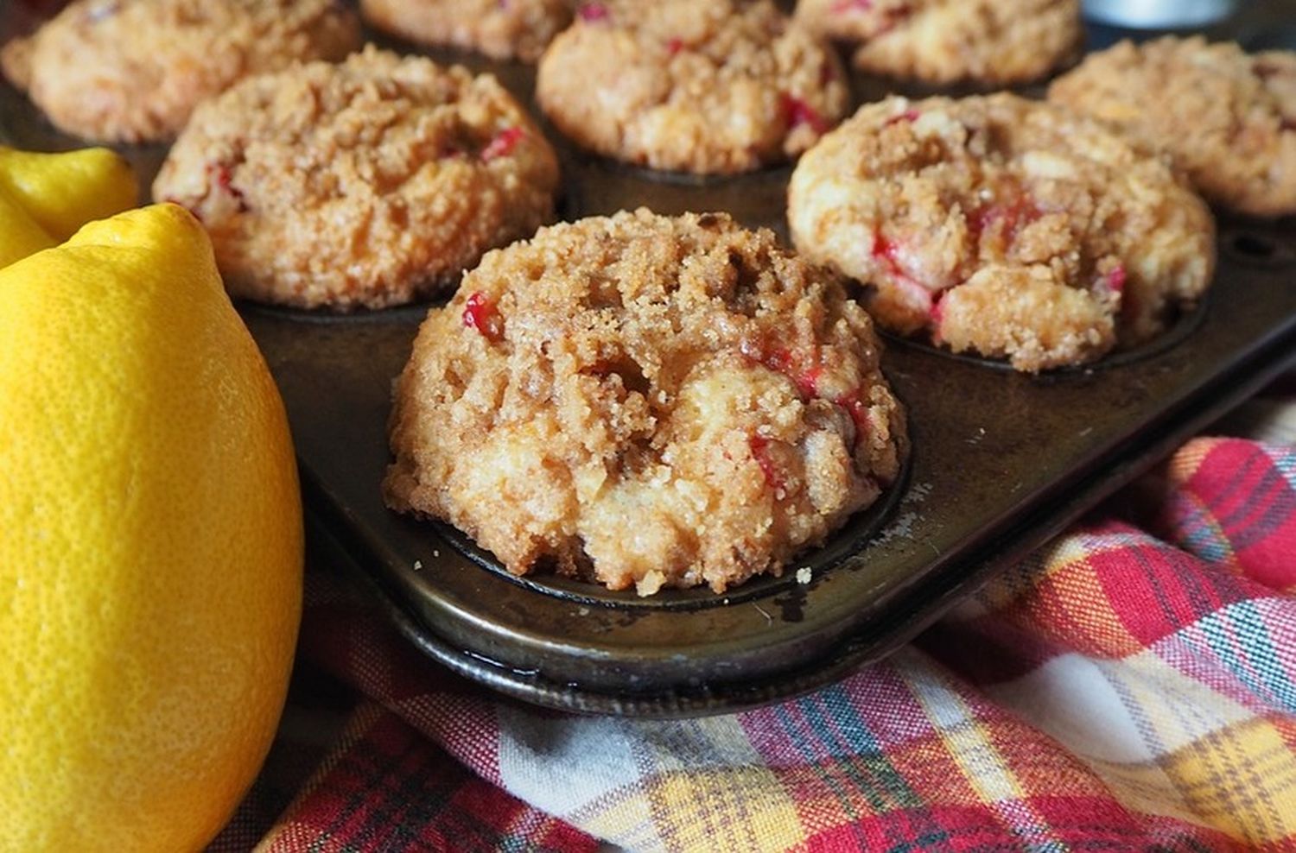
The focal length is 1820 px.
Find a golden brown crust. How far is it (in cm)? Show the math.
Location: (644, 404)
Edges: (396, 408), (893, 401)
Span in pixels = √((893 − 396)² + (408 − 401)²) = 497 px
True span ≈ 7.5 cm
Depth = focal length × true span ÷ span in pixels = 1820 × 7.5 ÷ 497 = 27.5 cm
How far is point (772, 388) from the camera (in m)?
0.272
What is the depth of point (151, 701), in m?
0.237
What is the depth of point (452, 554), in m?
0.273
